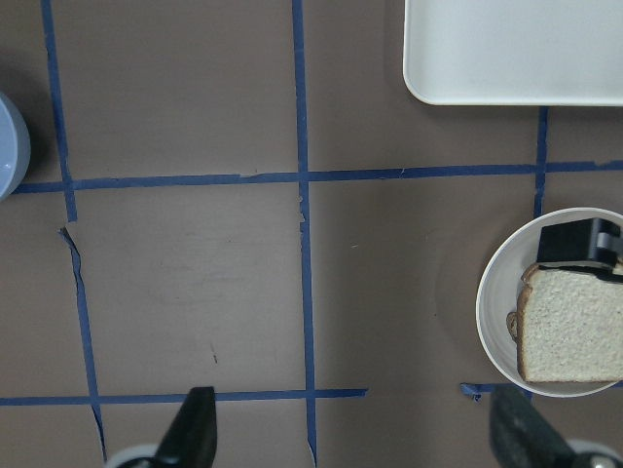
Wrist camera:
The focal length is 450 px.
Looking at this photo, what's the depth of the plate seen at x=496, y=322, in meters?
About 0.481 m.

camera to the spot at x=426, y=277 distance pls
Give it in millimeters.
About 476 mm.

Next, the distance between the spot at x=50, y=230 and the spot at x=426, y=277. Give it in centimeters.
About 39.6 cm.

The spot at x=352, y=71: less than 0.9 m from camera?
Yep.

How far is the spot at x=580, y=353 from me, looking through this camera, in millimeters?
About 453 mm.

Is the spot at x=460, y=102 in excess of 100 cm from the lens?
Nope.

